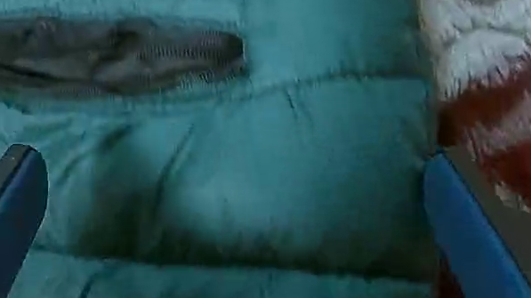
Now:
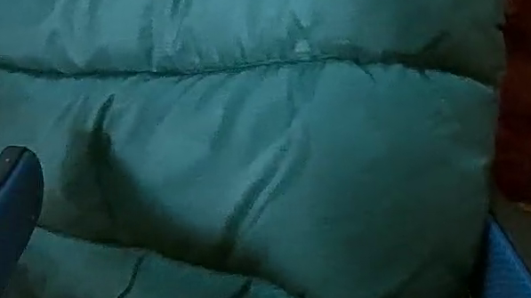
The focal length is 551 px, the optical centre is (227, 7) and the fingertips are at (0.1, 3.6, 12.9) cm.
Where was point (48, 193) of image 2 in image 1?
out of view
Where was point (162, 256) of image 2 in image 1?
out of view
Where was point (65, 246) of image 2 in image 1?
out of view
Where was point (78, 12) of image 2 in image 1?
[62, 197]
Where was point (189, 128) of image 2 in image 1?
out of view
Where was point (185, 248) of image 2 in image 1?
out of view
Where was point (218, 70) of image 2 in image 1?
[195, 266]
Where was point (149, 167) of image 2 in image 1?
out of view
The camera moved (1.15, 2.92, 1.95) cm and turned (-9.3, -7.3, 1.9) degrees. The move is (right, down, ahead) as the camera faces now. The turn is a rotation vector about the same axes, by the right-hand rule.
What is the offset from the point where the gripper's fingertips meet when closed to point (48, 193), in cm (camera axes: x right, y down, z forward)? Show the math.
In image 1: out of view, so can't triangulate
Depth by eye: about 13.1 cm
Right of the camera: about -4.6 cm
Down from the camera: about 4.8 cm
From the fingertips = (right, down, depth) - fingertips = (-4.6, 4.8, 13.1) - (0.1, 3.6, 12.9) = (-4.7, 1.2, 0.2) cm
Is that point where the fingertips would close? maybe
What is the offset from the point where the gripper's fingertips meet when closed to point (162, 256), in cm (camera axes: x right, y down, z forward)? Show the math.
In image 1: out of view, so can't triangulate
Depth by eye: about 11.4 cm
Right of the camera: about -1.5 cm
Down from the camera: about 5.6 cm
From the fingertips = (right, down, depth) - fingertips = (-1.5, 5.6, 11.4) - (0.1, 3.6, 12.9) = (-1.6, 2.0, -1.5) cm
Is that point where the fingertips would close? maybe
